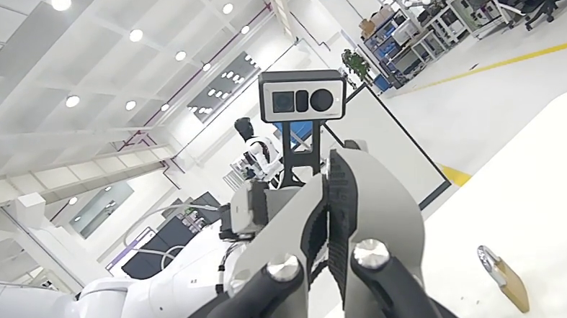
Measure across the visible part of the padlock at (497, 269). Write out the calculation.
Physical size ≈ 6.6 cm
Edge pixels: (478, 247), (529, 306)
Apparent size = √((529 - 478)² + (306 - 247)²) = 78 px
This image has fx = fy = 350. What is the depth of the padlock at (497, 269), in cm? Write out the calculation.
Distance = focal length × physical size / apparent size = 350 × 6.6 / 78 = 29.6 cm
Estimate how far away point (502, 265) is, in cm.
32.1
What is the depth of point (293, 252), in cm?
9.7
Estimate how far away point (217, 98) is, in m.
5.883
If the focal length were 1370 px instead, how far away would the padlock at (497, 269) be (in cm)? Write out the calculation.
Distance = focal length × physical size / apparent size = 1370 × 6.6 / 78 = 115.9 cm
